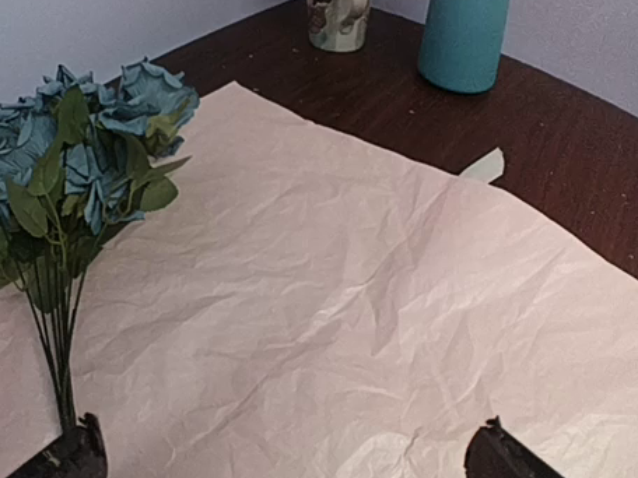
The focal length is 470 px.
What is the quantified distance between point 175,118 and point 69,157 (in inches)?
3.56

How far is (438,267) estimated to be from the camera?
0.33m

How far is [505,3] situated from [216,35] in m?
0.38

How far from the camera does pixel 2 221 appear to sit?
0.985 ft

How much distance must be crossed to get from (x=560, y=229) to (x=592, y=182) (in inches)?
5.51

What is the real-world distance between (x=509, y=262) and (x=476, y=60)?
265 mm

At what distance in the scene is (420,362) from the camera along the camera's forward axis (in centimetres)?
28.6

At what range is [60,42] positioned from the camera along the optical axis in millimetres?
434

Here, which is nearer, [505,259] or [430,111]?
[505,259]

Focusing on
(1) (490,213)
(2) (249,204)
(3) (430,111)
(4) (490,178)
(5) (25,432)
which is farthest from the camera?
(3) (430,111)

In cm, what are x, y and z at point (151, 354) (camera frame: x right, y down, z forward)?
(-10.4, 7.4, 27.8)

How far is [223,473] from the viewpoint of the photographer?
23.3cm

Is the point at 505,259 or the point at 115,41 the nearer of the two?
the point at 505,259

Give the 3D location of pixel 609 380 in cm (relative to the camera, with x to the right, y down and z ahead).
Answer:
(19.6, 9.6, 26.7)

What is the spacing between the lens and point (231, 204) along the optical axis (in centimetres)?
37.6

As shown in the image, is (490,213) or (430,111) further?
(430,111)

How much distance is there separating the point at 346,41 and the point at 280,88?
129 millimetres

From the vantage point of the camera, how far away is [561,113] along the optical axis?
0.51 metres

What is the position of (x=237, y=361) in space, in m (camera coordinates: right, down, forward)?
(-0.050, 0.076, 0.282)

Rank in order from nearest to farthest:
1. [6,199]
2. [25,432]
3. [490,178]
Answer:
[25,432] → [6,199] → [490,178]

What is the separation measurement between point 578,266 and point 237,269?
257 millimetres

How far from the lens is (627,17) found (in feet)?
1.66

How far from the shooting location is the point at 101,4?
45.0 centimetres
